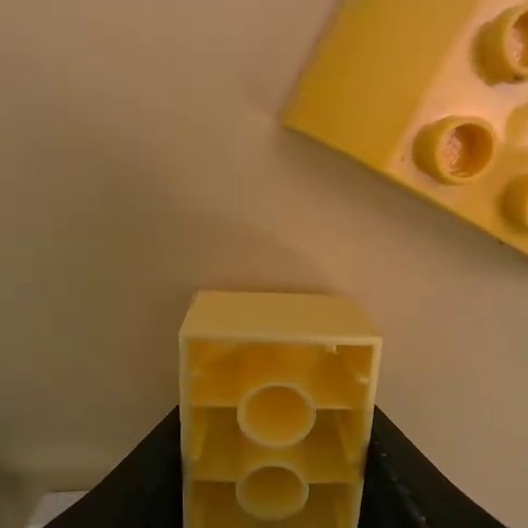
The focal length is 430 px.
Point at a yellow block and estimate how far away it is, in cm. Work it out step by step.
Location: (279, 318)
Opposite edges: (180, 409), (373, 409)
Apparent size = 373 - 180 = 193 px
Actual size ~ 3.3 cm
Distance from the camera = focal length * actual size / apparent size = 430 * 3.3 / 193 = 7.4 cm
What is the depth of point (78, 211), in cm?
8.5
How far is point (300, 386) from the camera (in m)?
0.073
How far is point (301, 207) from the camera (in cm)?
8.6
